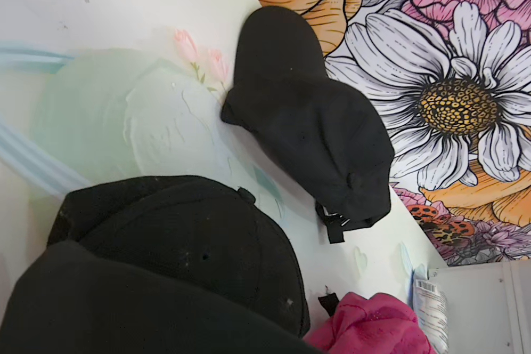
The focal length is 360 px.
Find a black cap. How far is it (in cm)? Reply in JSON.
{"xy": [314, 122], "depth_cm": 30.5}
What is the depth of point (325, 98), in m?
0.307
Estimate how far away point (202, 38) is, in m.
0.324
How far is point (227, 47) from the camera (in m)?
0.348
